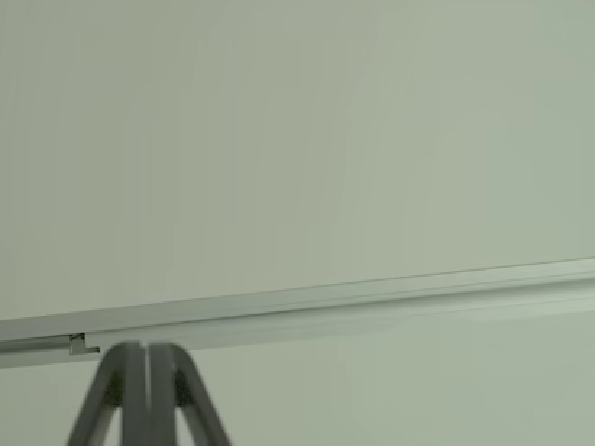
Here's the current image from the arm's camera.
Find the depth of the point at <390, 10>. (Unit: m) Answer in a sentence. The point at <390, 10> has a depth from the camera of 0.691 m.
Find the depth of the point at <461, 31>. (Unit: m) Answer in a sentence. The point at <461, 31> has a depth from the camera of 0.712 m.
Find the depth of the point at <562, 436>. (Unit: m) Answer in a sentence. The point at <562, 436> has a depth from the camera of 1.008 m.
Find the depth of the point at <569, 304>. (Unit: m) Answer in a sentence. The point at <569, 304> has a depth from the camera of 0.881 m.
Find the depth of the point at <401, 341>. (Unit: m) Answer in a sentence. The point at <401, 341> has a depth from the camera of 0.869 m.
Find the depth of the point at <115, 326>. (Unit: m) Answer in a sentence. The point at <115, 326> has a depth from the camera of 0.759 m.
